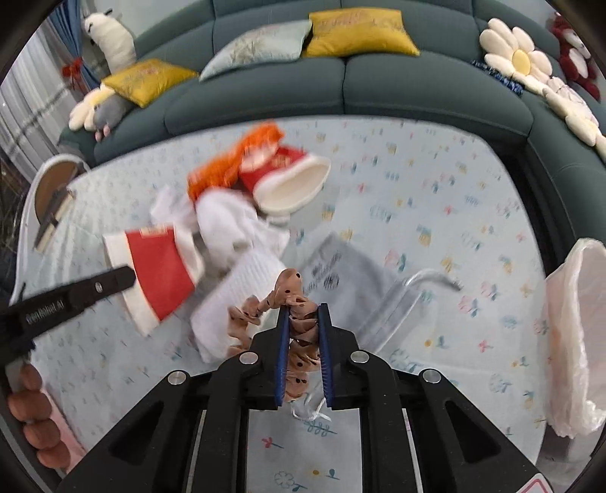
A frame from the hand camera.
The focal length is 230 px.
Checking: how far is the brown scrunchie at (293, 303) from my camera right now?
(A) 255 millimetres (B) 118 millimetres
B
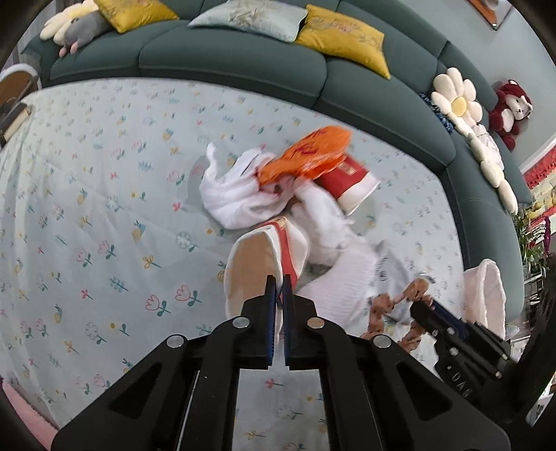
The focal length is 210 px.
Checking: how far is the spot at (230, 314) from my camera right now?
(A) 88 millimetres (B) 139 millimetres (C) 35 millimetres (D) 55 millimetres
B
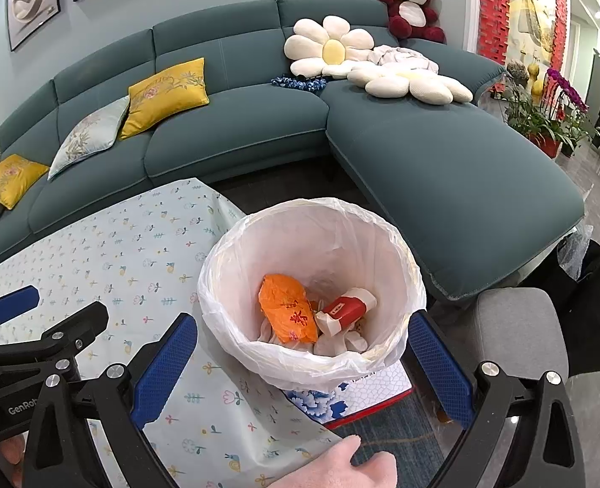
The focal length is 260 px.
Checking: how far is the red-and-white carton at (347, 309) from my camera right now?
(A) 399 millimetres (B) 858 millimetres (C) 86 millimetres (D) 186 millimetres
A
